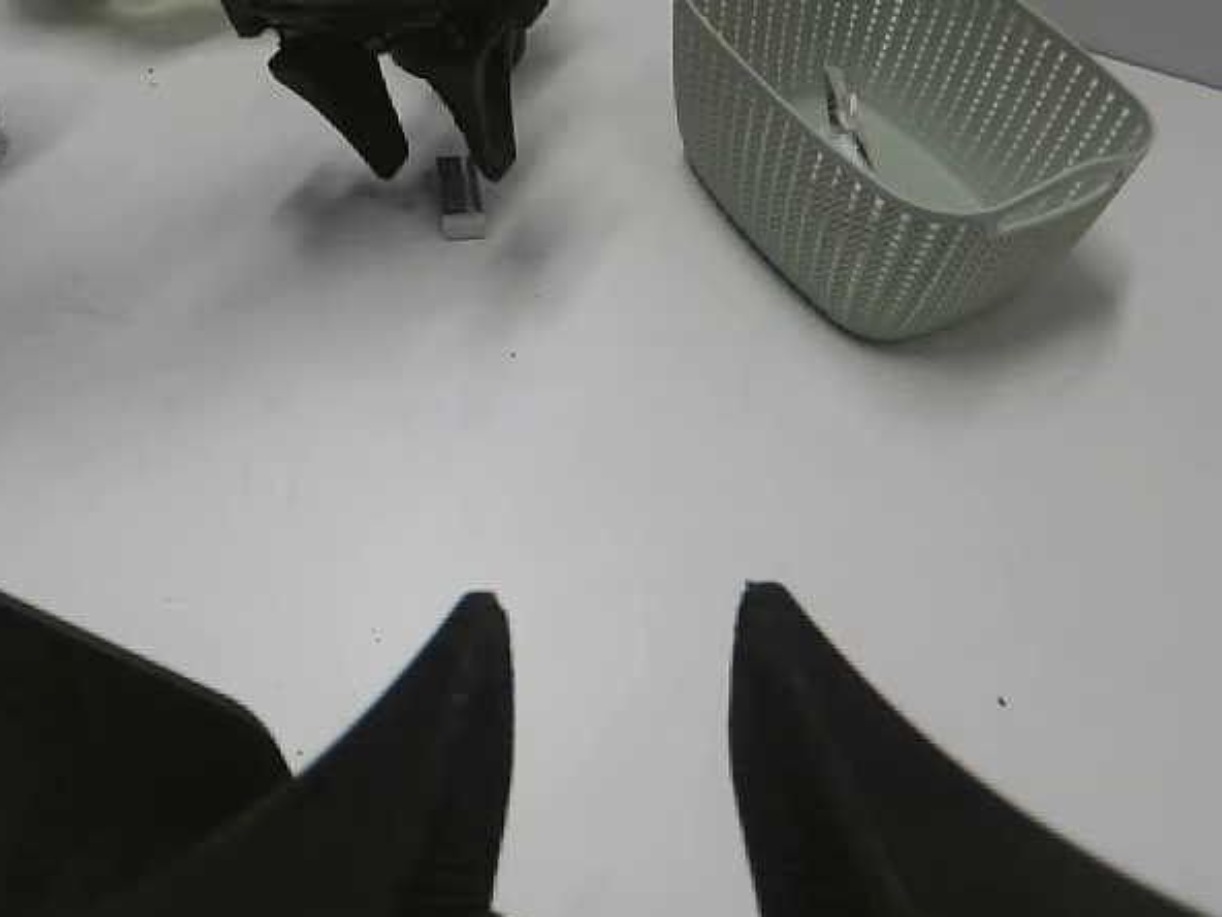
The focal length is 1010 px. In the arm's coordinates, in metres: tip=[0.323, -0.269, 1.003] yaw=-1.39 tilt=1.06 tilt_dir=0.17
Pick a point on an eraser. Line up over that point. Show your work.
Eraser: at (463, 191)
Spot straight below the gripper: below the picture
Offset right in the picture ≈ -0.068 m
Offset up in the picture ≈ 0.345 m
Picture right, in the arm's axes = (cos(yaw), sin(yaw)) = (cos(-1.39), sin(-1.39)) = (0.180, -0.984)
Picture up, in the arm's axes = (-sin(yaw), cos(yaw)) = (0.984, 0.180)
Move = offset right × picture right + offset up × picture up = -0.068 × (0.180, -0.984) + 0.345 × (0.984, 0.180) = (0.327, 0.129) m
Goal = tip + move = (0.323, -0.269) + (0.327, 0.129) = (0.650, -0.140) m
Distance to move = √(0.327² + 0.129²) = 0.352 m
Lined up to begin with (within 0.02 m)? 0.352 ≥ 0.02, so no
